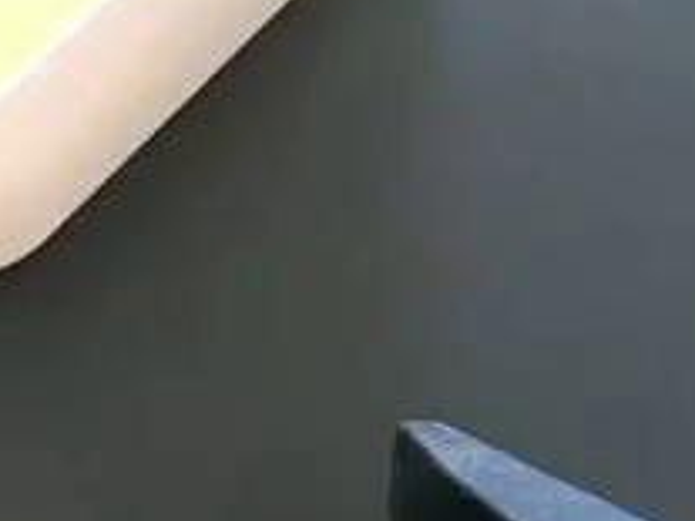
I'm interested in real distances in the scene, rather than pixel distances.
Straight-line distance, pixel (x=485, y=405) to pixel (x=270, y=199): 2.3 in.
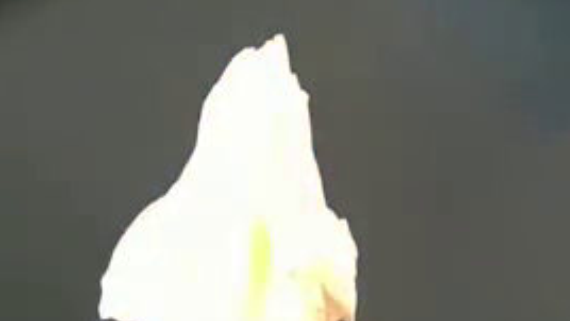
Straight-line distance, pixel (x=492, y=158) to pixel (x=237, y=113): 8.4 in.
